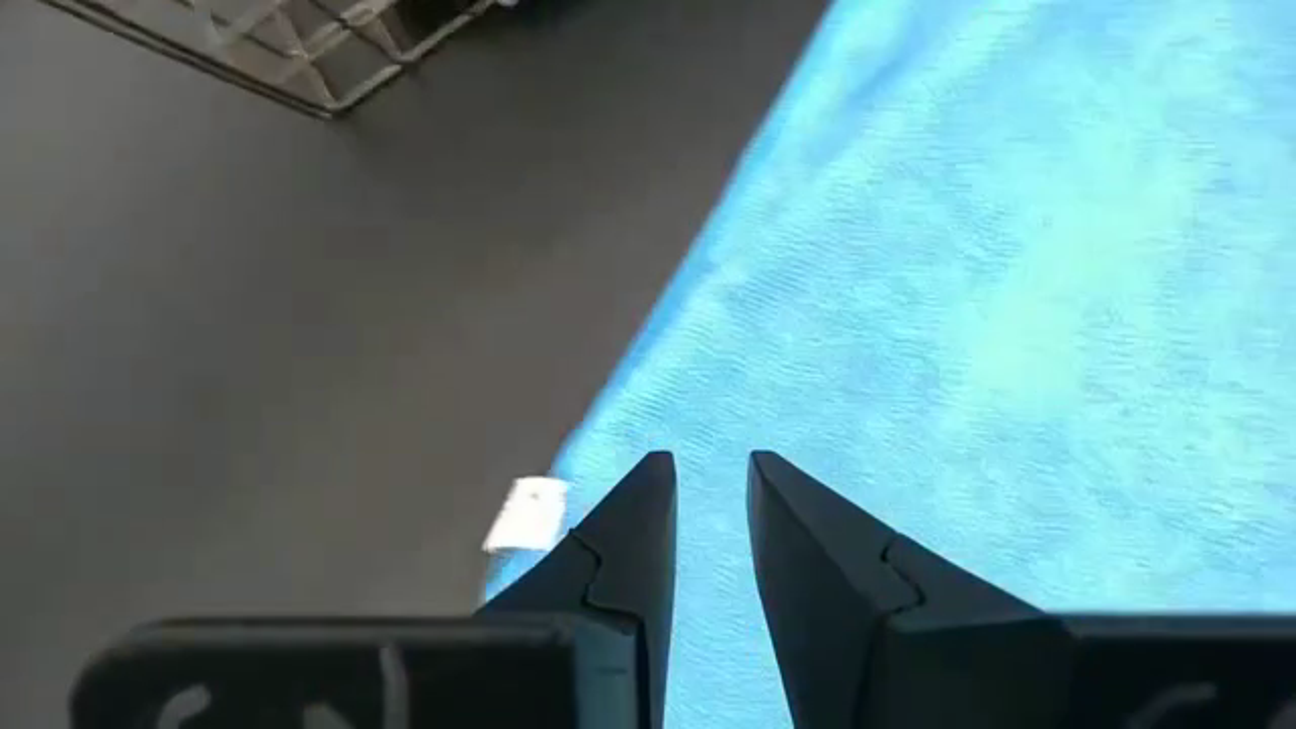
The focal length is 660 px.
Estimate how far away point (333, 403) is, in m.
0.22
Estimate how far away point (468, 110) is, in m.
0.22
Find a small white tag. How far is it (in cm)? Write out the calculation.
Pixel: (529, 523)
Edges: (522, 547), (529, 478)
Size in the image = sqrt((529 - 522)^2 + (547 - 478)^2) = 69 px
True size ≈ 2.1 cm
Depth = focal length * true size / size in the image = 660 * 2.1 / 69 = 20.1 cm
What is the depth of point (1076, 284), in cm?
18.9
